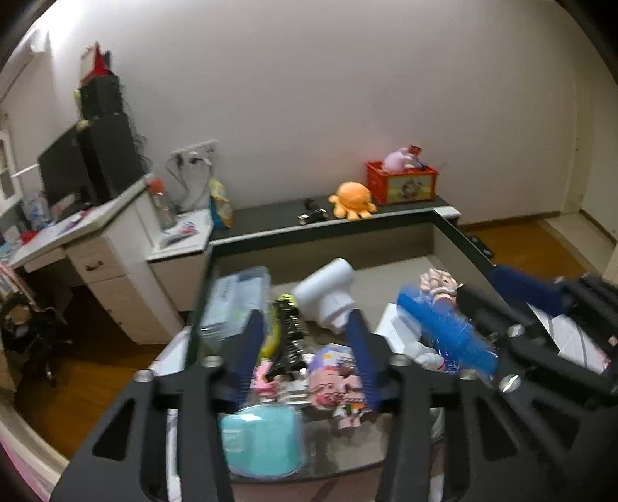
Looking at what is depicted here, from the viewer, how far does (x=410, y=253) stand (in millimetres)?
281

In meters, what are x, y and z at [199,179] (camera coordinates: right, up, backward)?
(-0.519, 0.370, -1.068)

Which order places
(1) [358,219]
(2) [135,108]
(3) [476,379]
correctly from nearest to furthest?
1. (3) [476,379]
2. (1) [358,219]
3. (2) [135,108]

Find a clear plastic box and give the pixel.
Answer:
(236, 301)

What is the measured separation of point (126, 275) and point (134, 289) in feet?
0.24

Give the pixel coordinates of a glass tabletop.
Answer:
(348, 456)

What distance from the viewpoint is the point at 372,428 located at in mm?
132

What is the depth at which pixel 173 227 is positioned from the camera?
103.5 centimetres

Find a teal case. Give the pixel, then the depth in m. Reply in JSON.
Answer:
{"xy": [263, 440], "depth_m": 0.109}

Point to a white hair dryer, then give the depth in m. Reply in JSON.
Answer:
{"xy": [328, 294], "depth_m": 0.194}

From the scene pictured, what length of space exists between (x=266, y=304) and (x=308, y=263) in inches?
3.32

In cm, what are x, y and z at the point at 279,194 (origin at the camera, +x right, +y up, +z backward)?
(-11.9, 30.5, -119.1)

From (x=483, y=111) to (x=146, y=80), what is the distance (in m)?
1.90

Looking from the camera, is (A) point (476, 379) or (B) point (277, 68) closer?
(A) point (476, 379)

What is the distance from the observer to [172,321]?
3.288 feet

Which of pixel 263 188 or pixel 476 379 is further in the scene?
pixel 263 188

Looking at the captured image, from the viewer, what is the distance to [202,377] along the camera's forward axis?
66 millimetres

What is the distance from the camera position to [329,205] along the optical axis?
107.7 centimetres

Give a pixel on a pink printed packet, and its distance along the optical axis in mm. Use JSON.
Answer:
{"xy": [340, 377], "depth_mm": 137}

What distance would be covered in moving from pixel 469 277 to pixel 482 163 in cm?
154.9

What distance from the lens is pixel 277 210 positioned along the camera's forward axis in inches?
44.43

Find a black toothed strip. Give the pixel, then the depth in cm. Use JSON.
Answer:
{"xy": [290, 332], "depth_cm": 17.9}

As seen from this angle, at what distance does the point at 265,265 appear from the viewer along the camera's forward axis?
270 mm
